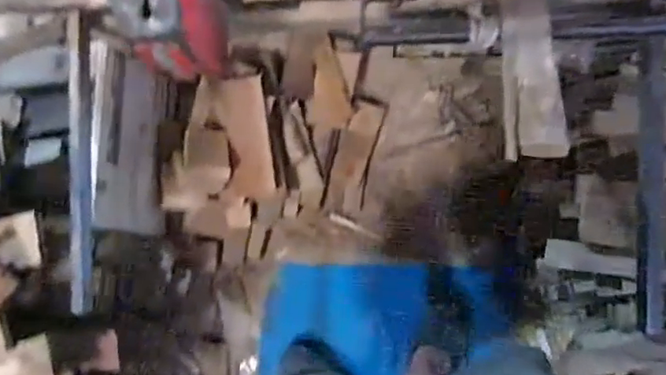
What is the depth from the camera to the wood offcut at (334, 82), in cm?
136.0
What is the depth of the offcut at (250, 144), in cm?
130.8
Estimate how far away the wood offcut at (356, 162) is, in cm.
139.5
